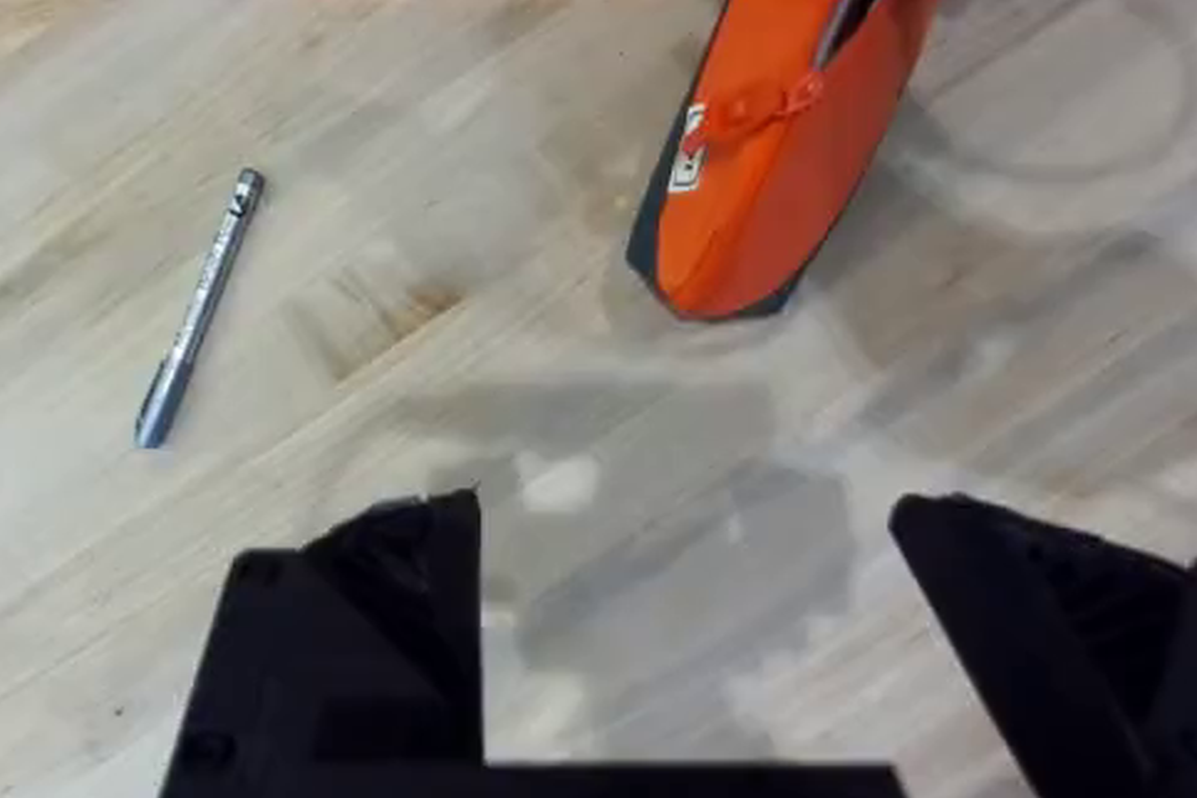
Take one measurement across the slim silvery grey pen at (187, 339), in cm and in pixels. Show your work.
True span: about 14.3 cm
Endpoints: (144, 446), (255, 170)
Span in the image = sqrt((255 - 144)^2 + (446 - 170)^2) = 297 px
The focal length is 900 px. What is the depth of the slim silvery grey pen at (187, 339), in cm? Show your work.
Distance = focal length * true span / span in the image = 900 * 14.3 / 297 = 43.3 cm
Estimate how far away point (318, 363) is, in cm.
43.6
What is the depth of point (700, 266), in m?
0.37
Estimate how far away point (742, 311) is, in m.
0.42
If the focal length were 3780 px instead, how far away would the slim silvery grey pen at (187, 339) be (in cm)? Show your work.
Distance = focal length * true span / span in the image = 3780 * 14.3 / 297 = 182.0 cm
